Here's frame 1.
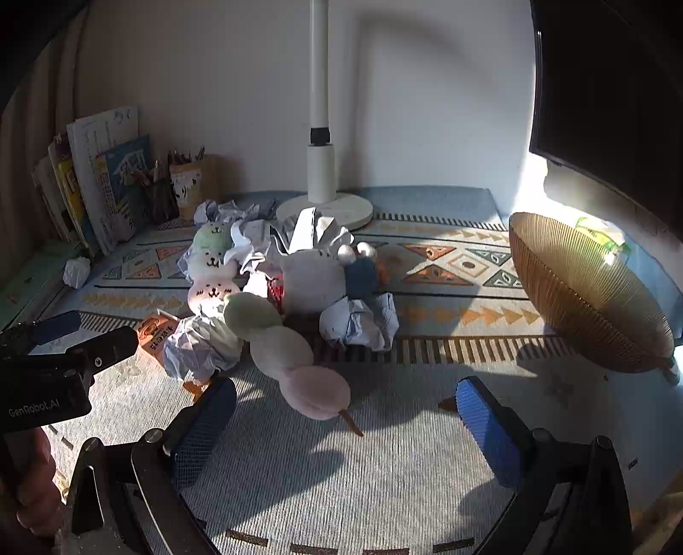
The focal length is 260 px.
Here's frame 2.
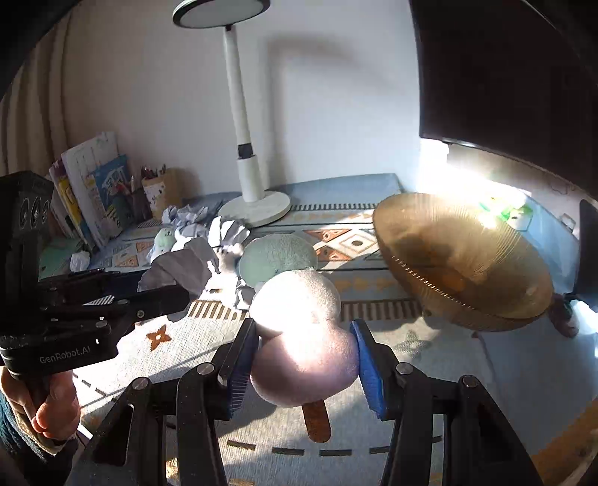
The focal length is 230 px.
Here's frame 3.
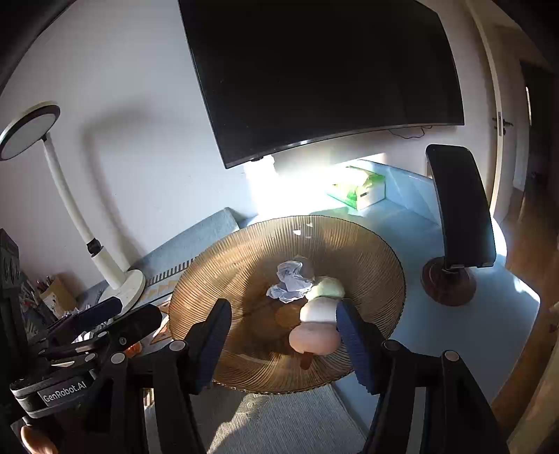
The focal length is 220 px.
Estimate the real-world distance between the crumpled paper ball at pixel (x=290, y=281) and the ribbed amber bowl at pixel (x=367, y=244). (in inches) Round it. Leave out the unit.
4
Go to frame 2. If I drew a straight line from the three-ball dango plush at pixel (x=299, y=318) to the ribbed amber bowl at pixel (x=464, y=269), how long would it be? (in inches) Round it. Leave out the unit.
12
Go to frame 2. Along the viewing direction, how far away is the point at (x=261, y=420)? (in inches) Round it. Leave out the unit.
7
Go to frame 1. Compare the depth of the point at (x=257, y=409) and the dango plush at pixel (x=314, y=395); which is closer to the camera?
dango plush at pixel (x=314, y=395)
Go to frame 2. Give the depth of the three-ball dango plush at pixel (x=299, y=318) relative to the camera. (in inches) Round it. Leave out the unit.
4
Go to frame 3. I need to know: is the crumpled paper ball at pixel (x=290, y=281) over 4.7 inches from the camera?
Yes.
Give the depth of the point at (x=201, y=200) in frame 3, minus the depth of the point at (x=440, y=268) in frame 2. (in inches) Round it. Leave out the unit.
7
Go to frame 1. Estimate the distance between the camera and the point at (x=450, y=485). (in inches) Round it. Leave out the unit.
5
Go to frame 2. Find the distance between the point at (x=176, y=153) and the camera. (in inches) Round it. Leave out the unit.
20
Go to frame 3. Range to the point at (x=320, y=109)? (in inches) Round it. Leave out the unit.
14
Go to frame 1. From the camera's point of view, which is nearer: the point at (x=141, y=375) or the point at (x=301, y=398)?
point at (x=301, y=398)
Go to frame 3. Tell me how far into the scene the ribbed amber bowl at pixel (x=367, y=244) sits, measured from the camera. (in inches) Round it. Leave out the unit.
10
